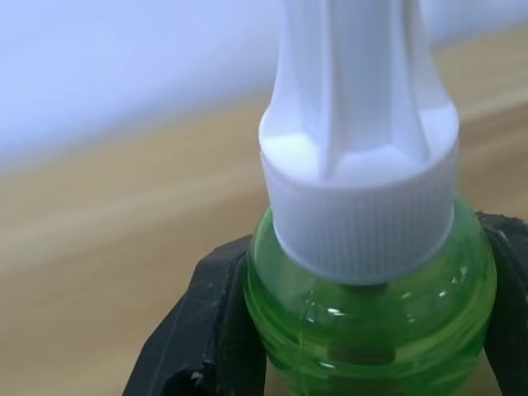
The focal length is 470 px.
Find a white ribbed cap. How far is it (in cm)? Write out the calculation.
Pixel: (358, 129)
Endpoints: (269, 105), (453, 105)
Span in pixels = 453 − 269 = 184 px
True span ≈ 2.5 cm
Depth = focal length × true span ÷ span in pixels = 470 × 2.5 ÷ 184 = 6.4 cm
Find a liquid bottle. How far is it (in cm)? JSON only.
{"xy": [369, 293], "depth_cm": 6.7}
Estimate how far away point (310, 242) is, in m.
0.063
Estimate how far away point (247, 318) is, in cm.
7.6
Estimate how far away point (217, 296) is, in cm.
7.1
